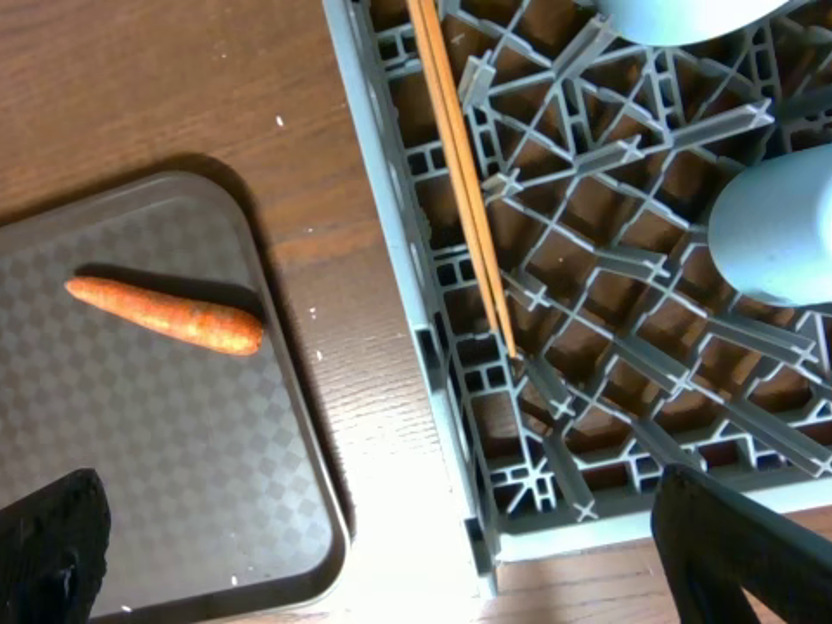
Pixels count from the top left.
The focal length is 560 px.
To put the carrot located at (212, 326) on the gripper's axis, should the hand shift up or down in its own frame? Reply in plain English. The gripper should go down.
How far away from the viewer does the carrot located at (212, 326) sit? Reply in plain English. The depth is 34.8 cm.
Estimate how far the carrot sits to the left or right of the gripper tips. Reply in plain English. 9.8 cm left, roughly.
